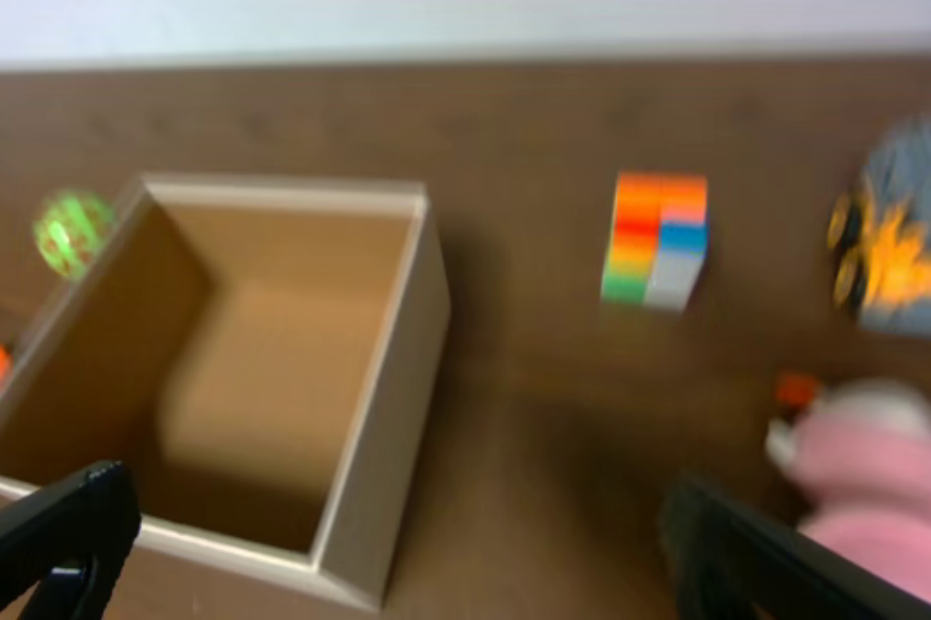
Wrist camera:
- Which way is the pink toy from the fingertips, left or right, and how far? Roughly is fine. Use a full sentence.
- The arm's lateral step to align the jaws with the pink toy is 20 cm to the right.
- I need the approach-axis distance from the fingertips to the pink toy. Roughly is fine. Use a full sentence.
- To be level with the pink toy, the gripper must still advance 12 cm.
